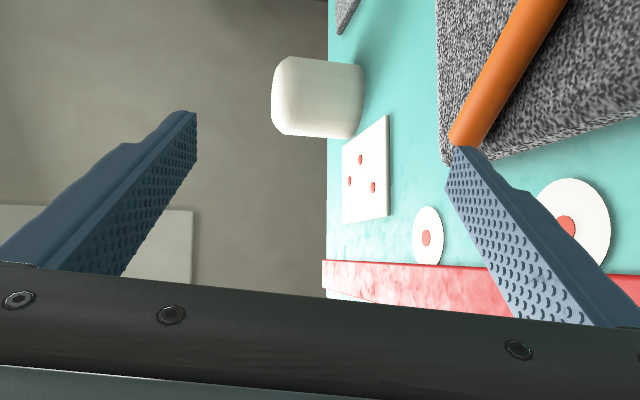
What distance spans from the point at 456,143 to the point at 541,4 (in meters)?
0.167

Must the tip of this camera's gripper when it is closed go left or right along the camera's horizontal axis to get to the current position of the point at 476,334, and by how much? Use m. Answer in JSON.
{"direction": "right", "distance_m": 0.025}

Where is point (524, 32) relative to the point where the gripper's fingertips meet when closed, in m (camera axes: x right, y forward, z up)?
(0.193, 0.212, 0.138)

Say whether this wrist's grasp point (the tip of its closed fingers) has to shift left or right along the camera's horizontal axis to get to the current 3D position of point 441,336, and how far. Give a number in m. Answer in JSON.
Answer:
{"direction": "right", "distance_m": 0.018}

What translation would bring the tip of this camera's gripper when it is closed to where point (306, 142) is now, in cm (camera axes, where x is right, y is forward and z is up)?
(-9.5, 277.7, 37.0)

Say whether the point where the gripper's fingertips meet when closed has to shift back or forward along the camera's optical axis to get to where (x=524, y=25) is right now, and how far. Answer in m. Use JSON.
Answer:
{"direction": "forward", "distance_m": 0.208}

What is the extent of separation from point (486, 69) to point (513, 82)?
0.100 ft

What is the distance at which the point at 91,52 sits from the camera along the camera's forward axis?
8.805 ft

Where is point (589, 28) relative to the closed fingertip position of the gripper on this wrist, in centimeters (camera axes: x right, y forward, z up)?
(23.5, 17.9, 12.9)

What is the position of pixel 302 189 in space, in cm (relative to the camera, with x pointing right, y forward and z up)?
(-11.8, 293.8, 7.1)

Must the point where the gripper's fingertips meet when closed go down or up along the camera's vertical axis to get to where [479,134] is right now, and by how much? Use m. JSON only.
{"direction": "up", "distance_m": 0.053}

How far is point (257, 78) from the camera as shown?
115.92 inches

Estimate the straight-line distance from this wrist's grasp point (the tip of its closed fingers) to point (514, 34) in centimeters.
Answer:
31.9

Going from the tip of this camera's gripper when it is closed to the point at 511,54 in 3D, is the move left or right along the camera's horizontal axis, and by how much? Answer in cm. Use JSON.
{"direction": "right", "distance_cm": 18.8}

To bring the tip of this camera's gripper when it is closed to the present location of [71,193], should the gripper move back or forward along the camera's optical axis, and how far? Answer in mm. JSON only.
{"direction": "back", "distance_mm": 86}

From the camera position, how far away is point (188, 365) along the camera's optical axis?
2.49 inches

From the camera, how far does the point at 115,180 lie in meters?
0.130

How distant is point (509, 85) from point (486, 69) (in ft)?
0.095

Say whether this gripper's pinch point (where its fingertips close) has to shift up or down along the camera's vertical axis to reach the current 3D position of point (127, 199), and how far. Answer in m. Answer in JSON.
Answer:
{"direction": "down", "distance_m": 0.022}

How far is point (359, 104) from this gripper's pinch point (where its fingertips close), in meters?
0.918
